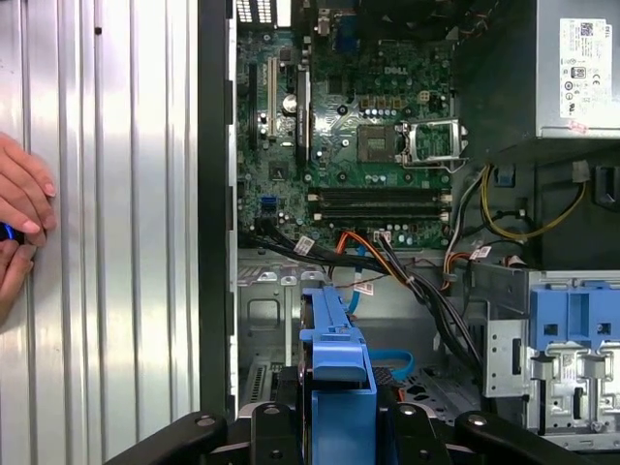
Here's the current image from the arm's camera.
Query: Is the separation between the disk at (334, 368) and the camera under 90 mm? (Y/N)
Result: N
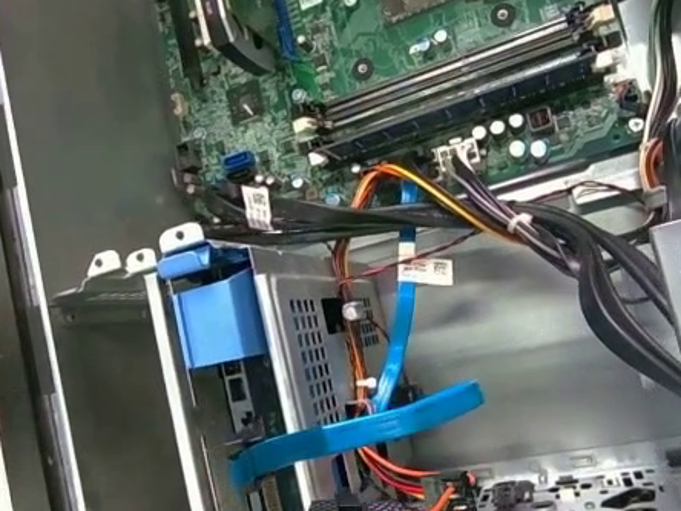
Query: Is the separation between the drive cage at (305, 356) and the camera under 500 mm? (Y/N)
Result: Y
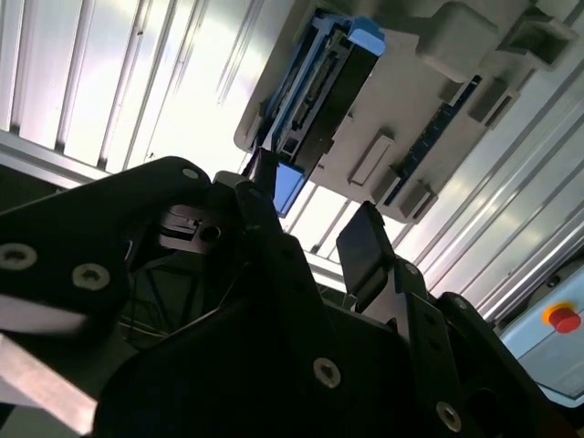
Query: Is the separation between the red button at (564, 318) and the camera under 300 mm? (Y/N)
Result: N
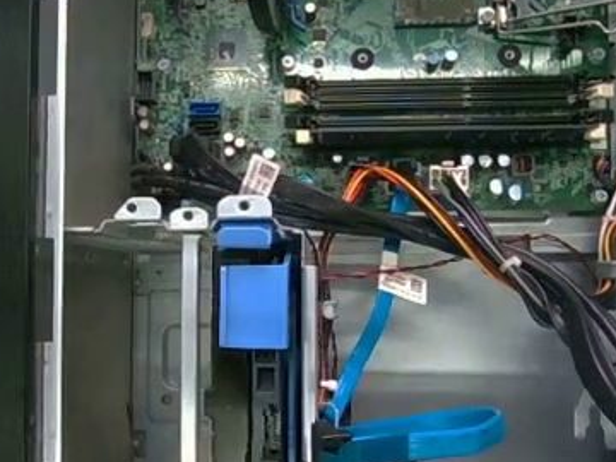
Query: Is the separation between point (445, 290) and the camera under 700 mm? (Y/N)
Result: Y
